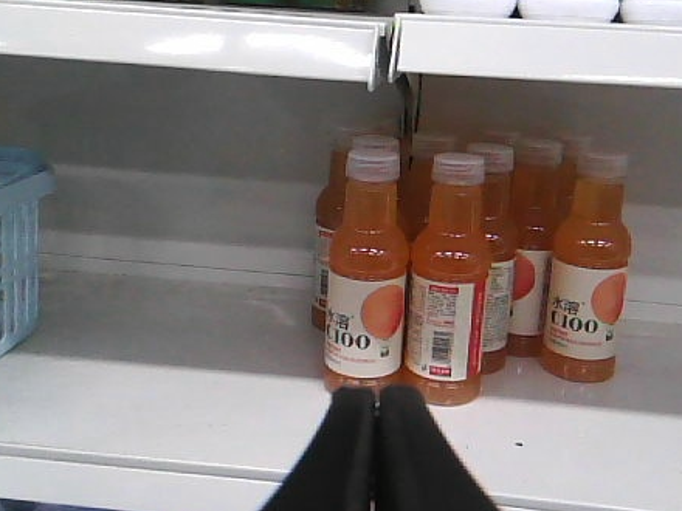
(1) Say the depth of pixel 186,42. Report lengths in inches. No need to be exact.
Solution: ~17 in
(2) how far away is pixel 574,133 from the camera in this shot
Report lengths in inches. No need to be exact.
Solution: ~30 in
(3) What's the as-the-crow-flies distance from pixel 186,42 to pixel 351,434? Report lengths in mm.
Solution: ~367 mm
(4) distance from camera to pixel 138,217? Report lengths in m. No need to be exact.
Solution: ~0.85 m
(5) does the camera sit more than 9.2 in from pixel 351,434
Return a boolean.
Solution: False
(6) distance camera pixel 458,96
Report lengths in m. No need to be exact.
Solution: ~0.77 m
